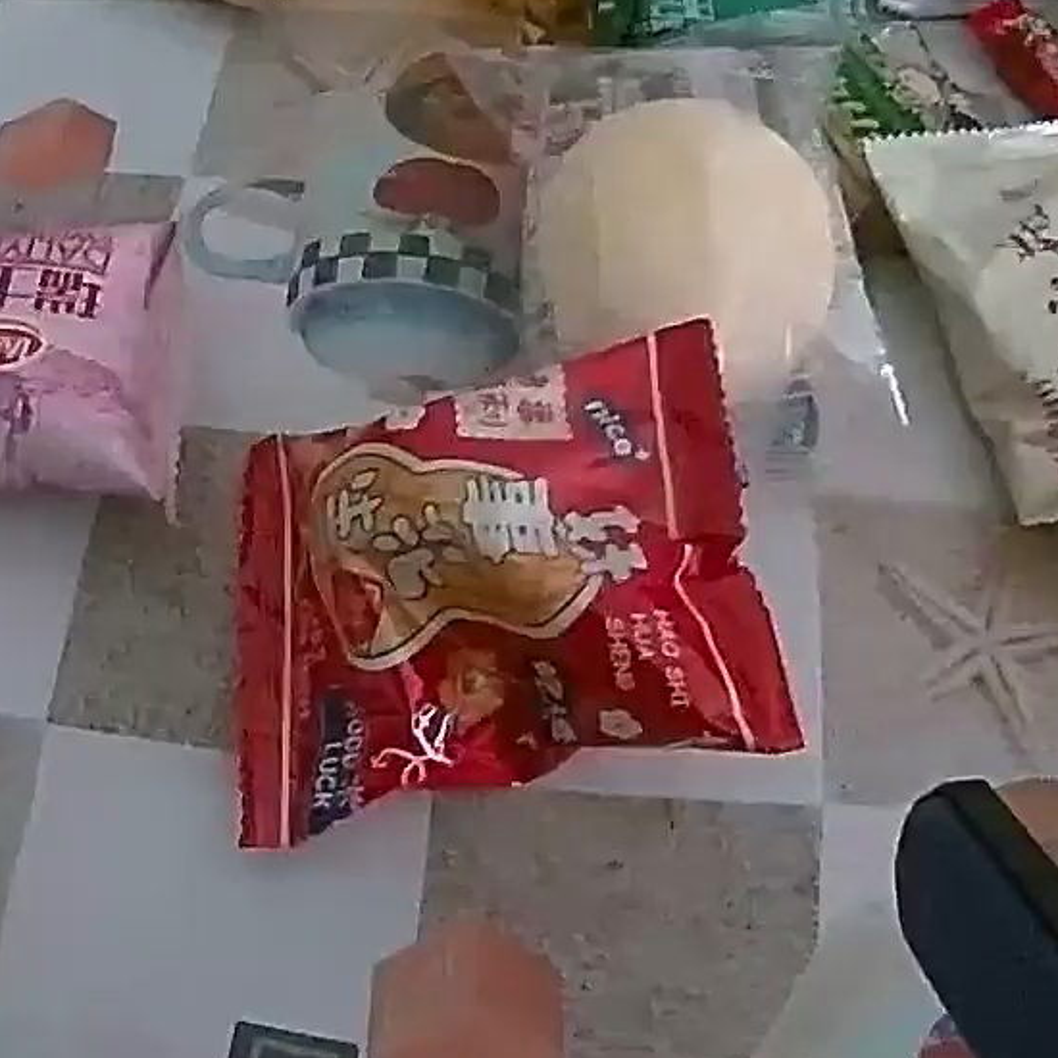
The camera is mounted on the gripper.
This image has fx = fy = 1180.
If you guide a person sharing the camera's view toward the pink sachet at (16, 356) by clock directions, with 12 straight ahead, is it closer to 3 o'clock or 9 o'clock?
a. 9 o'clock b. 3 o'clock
a. 9 o'clock
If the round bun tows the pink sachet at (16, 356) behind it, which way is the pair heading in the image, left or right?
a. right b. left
a. right
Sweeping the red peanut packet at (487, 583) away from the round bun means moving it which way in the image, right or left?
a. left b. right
a. left
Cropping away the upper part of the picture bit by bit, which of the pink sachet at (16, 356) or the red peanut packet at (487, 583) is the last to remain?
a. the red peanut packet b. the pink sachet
a. the red peanut packet
